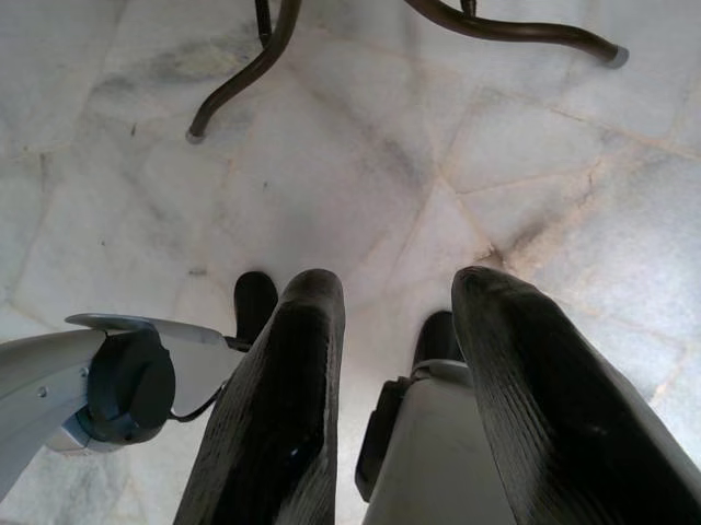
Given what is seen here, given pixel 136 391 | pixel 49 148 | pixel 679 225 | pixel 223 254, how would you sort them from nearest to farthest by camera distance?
pixel 136 391 < pixel 679 225 < pixel 223 254 < pixel 49 148

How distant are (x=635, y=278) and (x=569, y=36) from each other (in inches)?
12.71

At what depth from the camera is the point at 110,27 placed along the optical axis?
0.811 meters

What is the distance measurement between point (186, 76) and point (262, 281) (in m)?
0.384

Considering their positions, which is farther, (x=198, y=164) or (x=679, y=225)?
(x=198, y=164)

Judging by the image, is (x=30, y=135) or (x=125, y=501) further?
(x=30, y=135)

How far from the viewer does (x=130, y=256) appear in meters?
0.764

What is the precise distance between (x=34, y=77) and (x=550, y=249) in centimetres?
97.2

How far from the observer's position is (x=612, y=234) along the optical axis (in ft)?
1.958

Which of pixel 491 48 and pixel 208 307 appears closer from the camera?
pixel 491 48

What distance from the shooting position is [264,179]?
715mm

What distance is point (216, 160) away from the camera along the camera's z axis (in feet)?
2.417

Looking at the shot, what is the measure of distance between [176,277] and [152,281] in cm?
4.7

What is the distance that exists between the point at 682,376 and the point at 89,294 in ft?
3.020

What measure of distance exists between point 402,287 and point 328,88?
33.5cm

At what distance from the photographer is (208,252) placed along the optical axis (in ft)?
2.397

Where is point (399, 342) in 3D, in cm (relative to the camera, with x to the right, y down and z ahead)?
(7.1, 12.6, 65.0)

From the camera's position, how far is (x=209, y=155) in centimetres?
74.0

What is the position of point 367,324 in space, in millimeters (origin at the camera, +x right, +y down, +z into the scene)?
(25, 100, 663)

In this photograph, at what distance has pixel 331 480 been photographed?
0.227 feet

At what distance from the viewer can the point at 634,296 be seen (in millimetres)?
588

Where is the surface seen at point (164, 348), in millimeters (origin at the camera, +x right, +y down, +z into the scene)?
(-155, 76, 367)

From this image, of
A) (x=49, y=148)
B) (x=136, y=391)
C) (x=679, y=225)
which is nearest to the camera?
(x=136, y=391)
